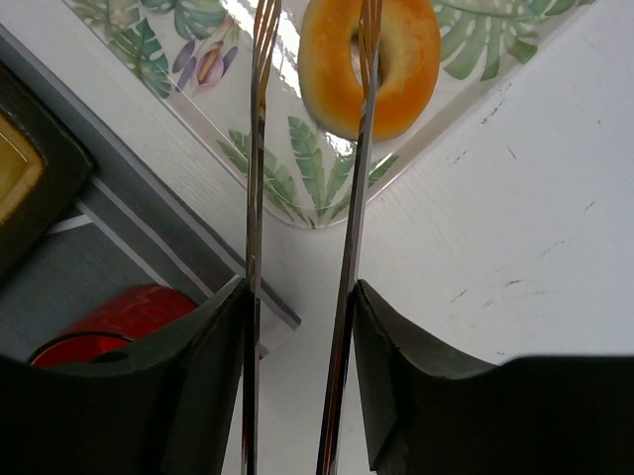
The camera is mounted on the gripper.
### Which direction, right or left, would the doughnut at (331, 89) need to go to end up on the other side of the red cup at (144, 309) as seen by the camera?
Left

### If this photo were mirrored left-to-right, would the doughnut at (331, 89) appear on the right or left of the red cup at (144, 309)?
Left

### To centre the plate at (185, 47) in view, should the wrist camera pan left or right?
Left

